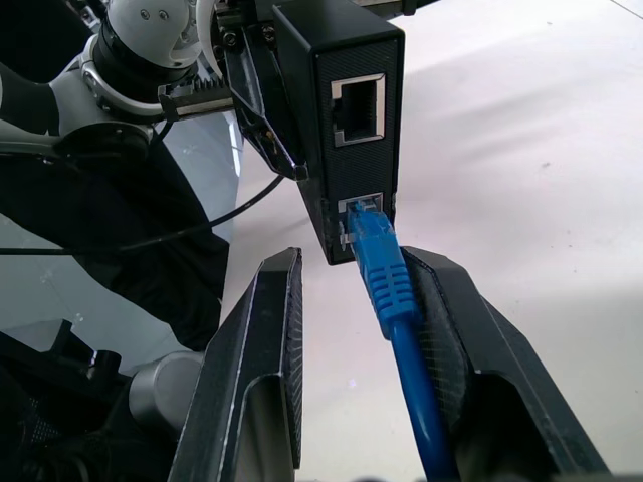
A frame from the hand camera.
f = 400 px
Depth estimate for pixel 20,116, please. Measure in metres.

Approximately 0.261 metres.

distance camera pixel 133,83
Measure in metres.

0.249 metres from the camera.

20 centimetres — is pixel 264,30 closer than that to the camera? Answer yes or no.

yes

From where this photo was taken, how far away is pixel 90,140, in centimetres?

27.6 centimetres.

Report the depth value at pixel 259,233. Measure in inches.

13.0 inches or so.

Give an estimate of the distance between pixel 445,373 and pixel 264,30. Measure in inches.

Around 4.6 inches.

